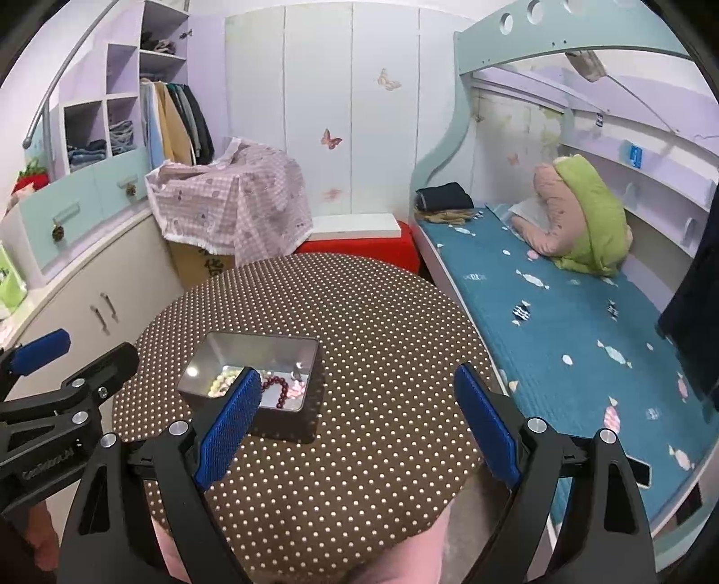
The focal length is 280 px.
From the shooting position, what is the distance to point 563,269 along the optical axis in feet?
3.595

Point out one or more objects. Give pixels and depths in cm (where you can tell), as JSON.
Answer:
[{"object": "tin", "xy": [288, 416], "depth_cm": 22.6}, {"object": "red bracelet", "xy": [277, 389]}]

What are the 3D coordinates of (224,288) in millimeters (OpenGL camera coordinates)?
(-257, 21, -506)

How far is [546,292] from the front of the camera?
0.948m

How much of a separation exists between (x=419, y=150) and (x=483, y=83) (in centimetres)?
65.1

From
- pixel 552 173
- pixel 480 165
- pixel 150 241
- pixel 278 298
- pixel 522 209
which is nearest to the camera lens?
pixel 278 298

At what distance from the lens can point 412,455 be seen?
0.808 feet

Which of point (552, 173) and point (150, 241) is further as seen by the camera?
point (552, 173)

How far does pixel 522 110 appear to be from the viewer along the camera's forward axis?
4.179ft

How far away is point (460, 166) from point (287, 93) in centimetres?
117.1

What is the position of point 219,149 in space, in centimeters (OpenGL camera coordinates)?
(-82.2, 91.5, -137.8)

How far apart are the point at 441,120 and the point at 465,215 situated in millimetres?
626

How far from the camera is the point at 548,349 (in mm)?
705

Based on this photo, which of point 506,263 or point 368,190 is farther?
point 368,190

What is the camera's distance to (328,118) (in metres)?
1.399

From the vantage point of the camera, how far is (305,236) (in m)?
1.496

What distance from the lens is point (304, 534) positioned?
18.0cm

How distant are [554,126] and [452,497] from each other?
2.235m
